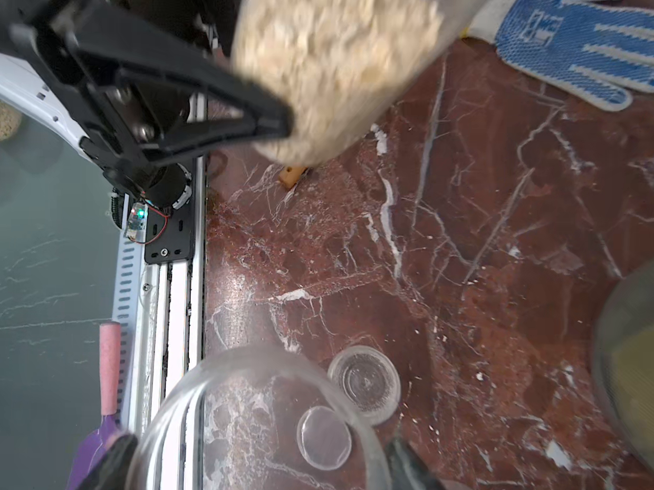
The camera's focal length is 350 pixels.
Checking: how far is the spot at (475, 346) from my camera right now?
around 38.6cm
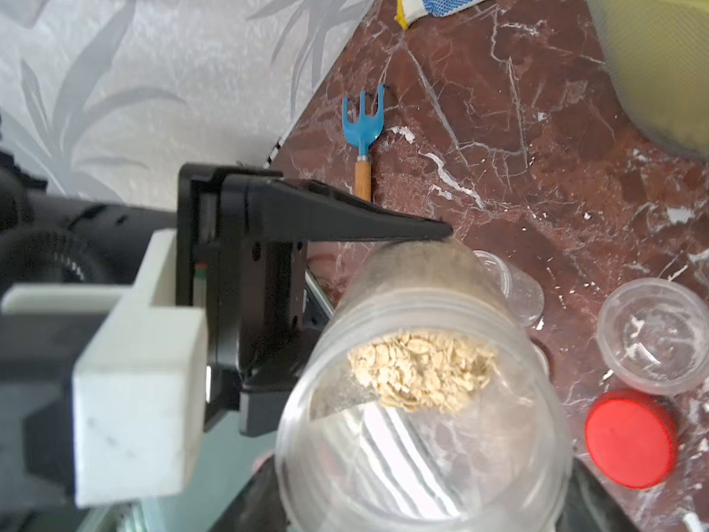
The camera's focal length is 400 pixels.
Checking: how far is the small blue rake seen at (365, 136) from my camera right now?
around 56.5cm
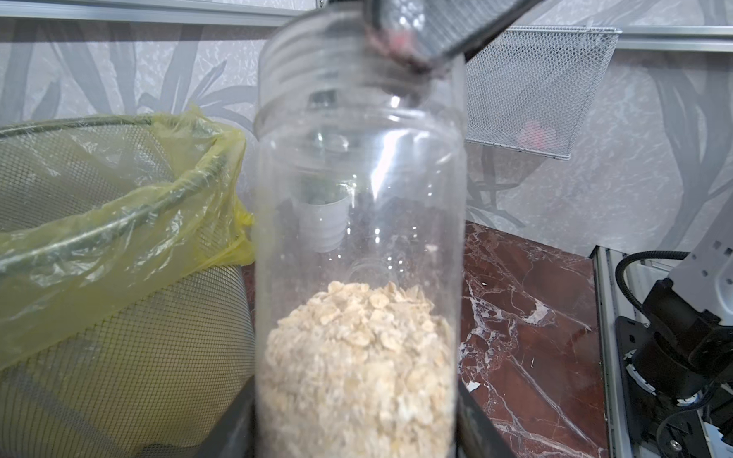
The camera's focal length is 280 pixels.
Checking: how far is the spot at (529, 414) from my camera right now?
around 34.7cm
